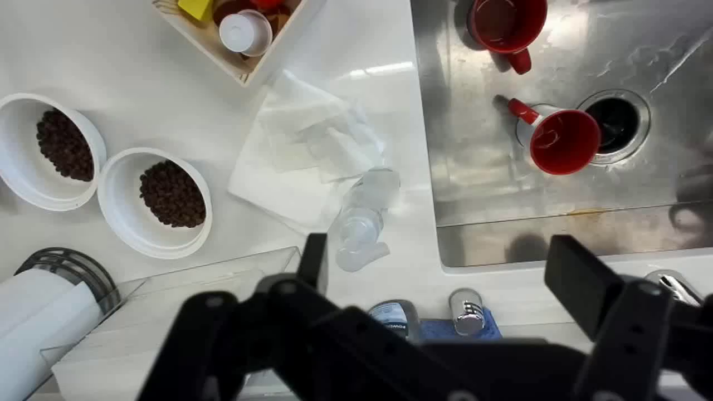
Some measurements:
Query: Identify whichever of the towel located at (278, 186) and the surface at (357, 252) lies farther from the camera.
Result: My answer is the towel located at (278, 186).
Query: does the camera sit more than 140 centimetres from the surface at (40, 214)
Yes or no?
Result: No
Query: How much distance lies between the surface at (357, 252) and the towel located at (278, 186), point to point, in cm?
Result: My estimate is 17.0 centimetres.
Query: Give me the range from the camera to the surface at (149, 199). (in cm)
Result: It's 57.5 centimetres away.
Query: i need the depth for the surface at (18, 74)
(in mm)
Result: Roughly 541 millimetres from the viewpoint.
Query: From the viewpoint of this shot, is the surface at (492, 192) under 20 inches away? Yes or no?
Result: No
